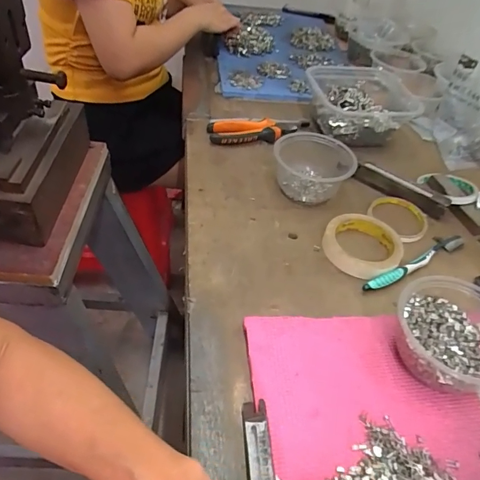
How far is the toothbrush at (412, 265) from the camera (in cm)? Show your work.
Opposite edges: (362, 290), (460, 237)
Actual span across the line of sight ~ 14.2 cm
Apparent span = sqrt((460 - 362)**2 + (290 - 237)**2) = 111 px
Focal length ~ 410 px
Distance from the camera = focal length * actual span / apparent span = 410 * 14.2 / 111 = 52.5 cm
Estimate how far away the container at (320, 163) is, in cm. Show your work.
Opposite edges: (275, 166), (358, 166)
Actual span across the line of sight ~ 12.2 cm
Apparent span = 358 - 275 = 83 px
Distance from the camera = focal length * actual span / apparent span = 410 * 12.2 / 83 = 60.3 cm
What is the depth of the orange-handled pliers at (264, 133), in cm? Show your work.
Opposite edges: (206, 126), (310, 124)
Actual span across the line of sight ~ 17.7 cm
Apparent span = sqrt((310 - 206)**2 + (126 - 124)**2) = 104 px
Distance from the camera = focal length * actual span / apparent span = 410 * 17.7 / 104 = 69.8 cm
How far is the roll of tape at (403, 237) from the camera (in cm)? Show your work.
Opposite edges: (375, 198), (424, 235)
Actual span across the line of sight ~ 8.8 cm
Apparent span = sqrt((424 - 375)**2 + (235 - 198)**2) = 61 px
Distance from the camera = focal length * actual span / apparent span = 410 * 8.8 / 61 = 59.1 cm
